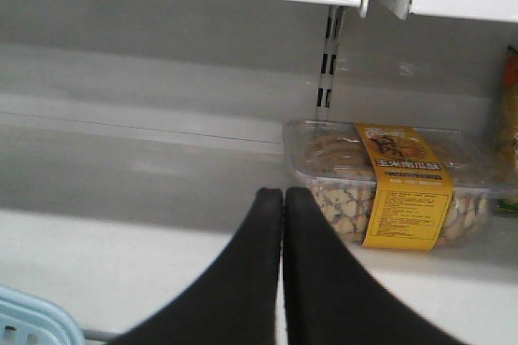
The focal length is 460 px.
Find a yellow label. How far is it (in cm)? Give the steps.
Location: (414, 186)
Endpoints: (377, 187), (452, 182)
Size in pixels = √((452 - 377)² + (187 - 182)²) = 75 px
True size ≈ 7.3 cm
Distance from the camera = focal length · true size / size in pixels = 460 · 7.3 / 75 = 44.8 cm
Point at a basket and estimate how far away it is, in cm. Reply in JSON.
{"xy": [21, 319], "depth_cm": 31.4}
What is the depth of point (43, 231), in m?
0.47
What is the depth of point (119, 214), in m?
0.51
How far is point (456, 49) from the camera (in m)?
0.60
